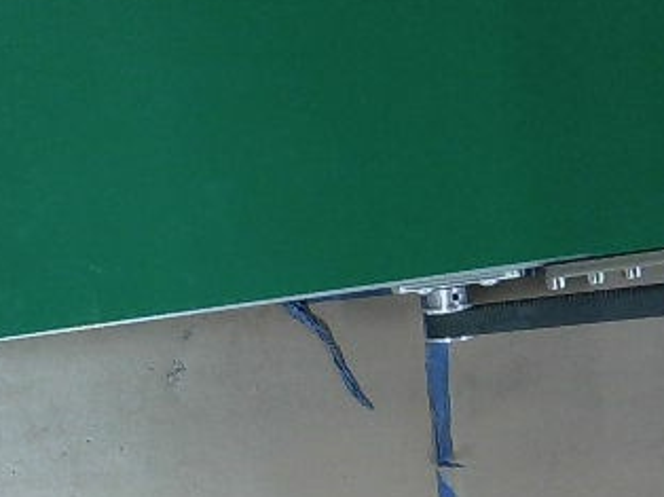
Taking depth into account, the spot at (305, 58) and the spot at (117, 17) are 3 inches apart.
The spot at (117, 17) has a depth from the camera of 14 inches.
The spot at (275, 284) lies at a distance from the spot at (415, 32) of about 4 inches.
